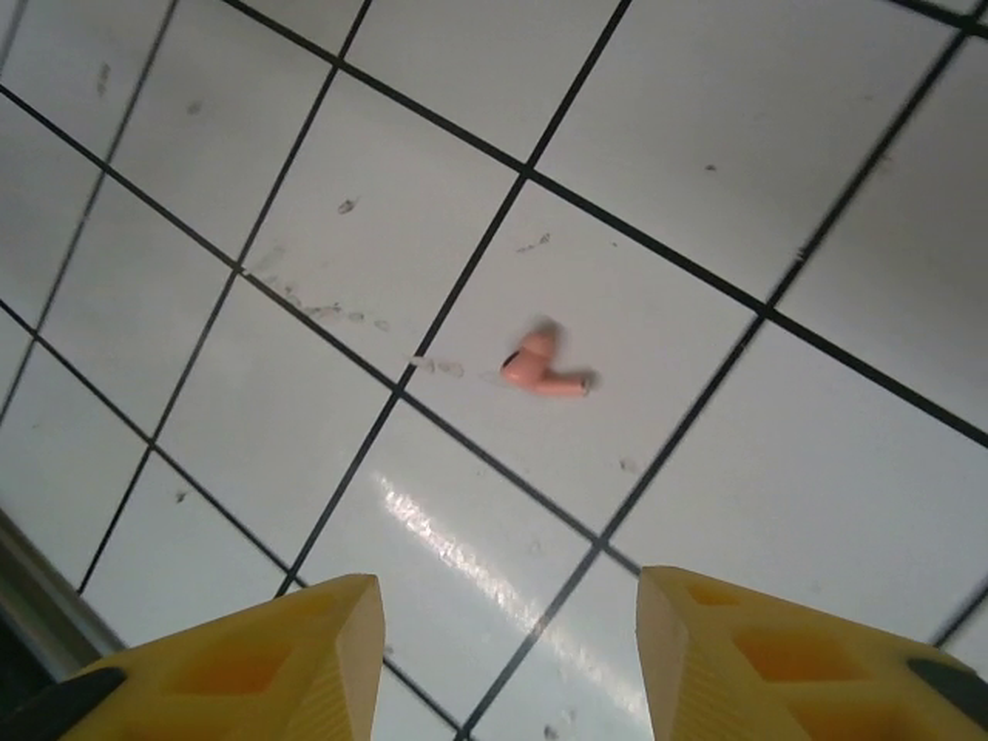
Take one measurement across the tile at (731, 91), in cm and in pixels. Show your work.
Actual size ~ 9.4 cm
Opposite edges: (620, 26), (857, 165)
Size in the image = sqrt((857 - 620)**2 + (165 - 26)**2) = 275 px
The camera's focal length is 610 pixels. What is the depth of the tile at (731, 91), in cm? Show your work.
Depth = focal length * actual size / size in the image = 610 * 9.4 / 275 = 20.9 cm
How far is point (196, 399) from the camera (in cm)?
28.9
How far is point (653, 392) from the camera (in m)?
0.216
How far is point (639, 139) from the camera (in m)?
0.215
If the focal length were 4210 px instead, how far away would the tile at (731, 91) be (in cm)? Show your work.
Depth = focal length * actual size / size in the image = 4210 * 9.4 / 275 = 143.9 cm
